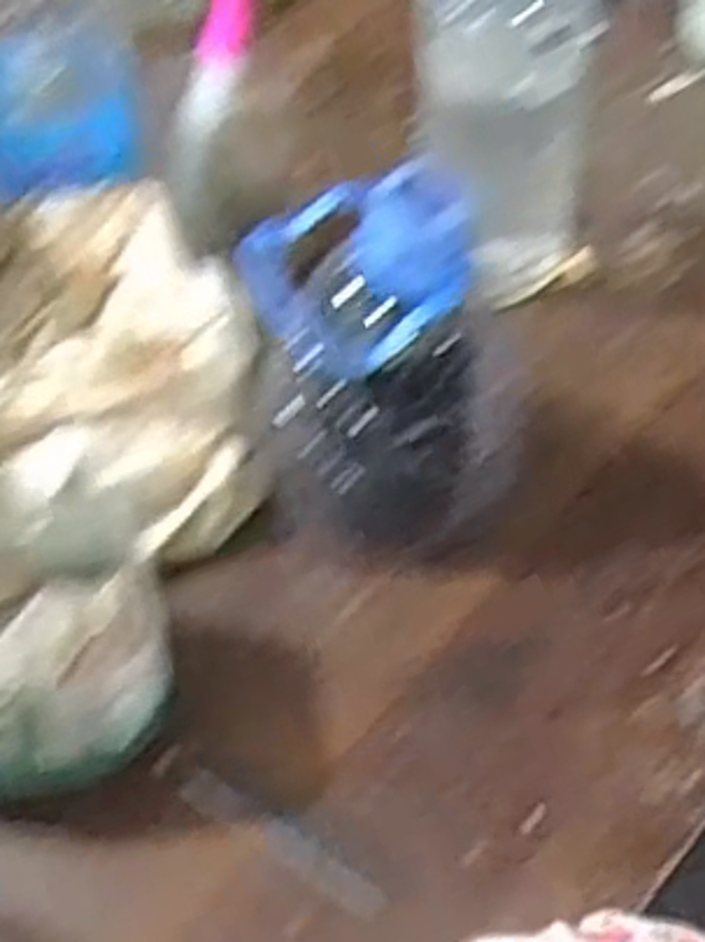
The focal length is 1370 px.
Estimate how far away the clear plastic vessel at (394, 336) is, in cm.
49.8
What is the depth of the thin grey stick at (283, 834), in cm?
47.8
